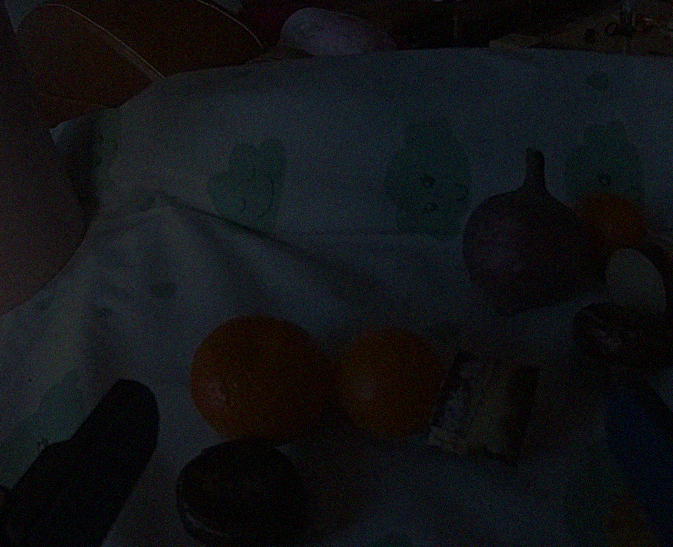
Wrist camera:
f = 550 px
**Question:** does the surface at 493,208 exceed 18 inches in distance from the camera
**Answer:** No

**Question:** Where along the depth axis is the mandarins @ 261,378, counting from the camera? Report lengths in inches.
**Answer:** Roughly 6.5 inches

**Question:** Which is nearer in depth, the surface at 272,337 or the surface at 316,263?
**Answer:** The surface at 272,337

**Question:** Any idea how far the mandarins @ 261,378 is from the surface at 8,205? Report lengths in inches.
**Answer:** Roughly 7.5 inches

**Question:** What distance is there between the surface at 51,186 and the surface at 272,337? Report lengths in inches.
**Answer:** Roughly 7.8 inches

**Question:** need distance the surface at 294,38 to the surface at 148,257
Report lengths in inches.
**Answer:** Roughly 44.7 inches

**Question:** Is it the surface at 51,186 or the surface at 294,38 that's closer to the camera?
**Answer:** The surface at 51,186

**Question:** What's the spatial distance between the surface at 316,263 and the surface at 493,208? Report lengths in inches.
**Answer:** Roughly 3.5 inches

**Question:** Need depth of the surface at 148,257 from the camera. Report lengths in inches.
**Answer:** Roughly 10.4 inches

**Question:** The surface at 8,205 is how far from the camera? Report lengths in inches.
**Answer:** Roughly 10.0 inches

